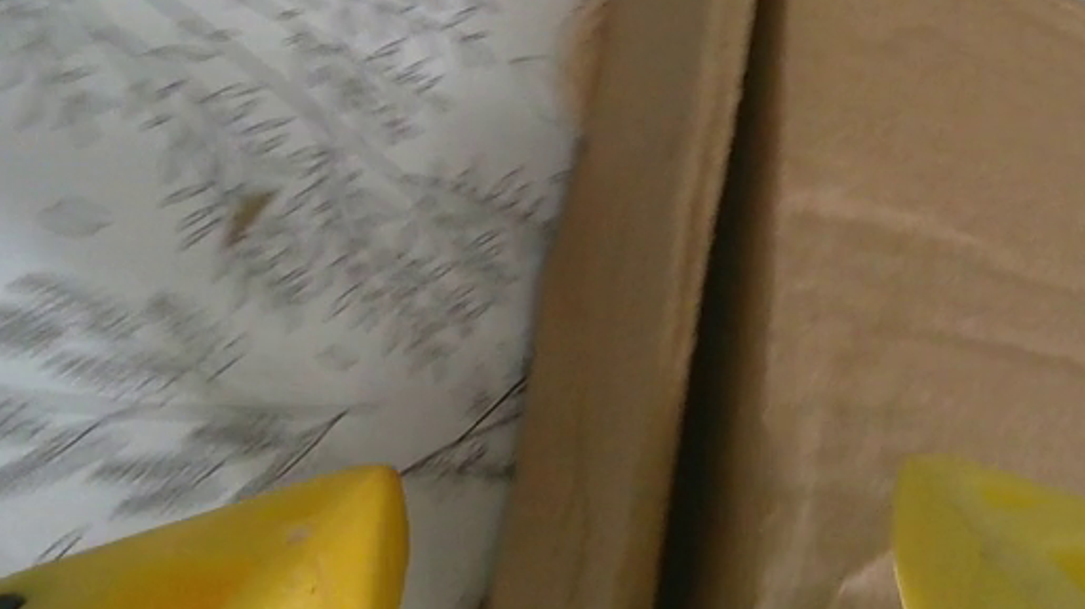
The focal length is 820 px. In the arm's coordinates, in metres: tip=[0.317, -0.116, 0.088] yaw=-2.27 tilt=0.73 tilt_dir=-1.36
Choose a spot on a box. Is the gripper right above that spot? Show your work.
Box: at (1003, 247)
Spot straight below the gripper: (469, 419)
Offset right in the image ≈ 0.074 m
Offset up in the image ≈ 0.030 m
Image right, in the arm's axes = (cos(yaw), sin(yaw)) = (cos(-2.27), sin(-2.27)) = (-0.644, -0.765)
Image up, in the arm's axes = (-sin(yaw), cos(yaw)) = (0.765, -0.644)
Move = offset right × image right + offset up × image up = 0.074 × (-0.644, -0.765) + 0.030 × (0.765, -0.644) = (-0.025, -0.076) m
Goal = tip + move = (0.317, -0.116) + (-0.025, -0.076) = (0.292, -0.192) m
Length of the move = √((-0.025)² + (-0.076)²) = 0.080 m
Lined up (within 0.02 m)? 0.080 ≥ 0.02, so no
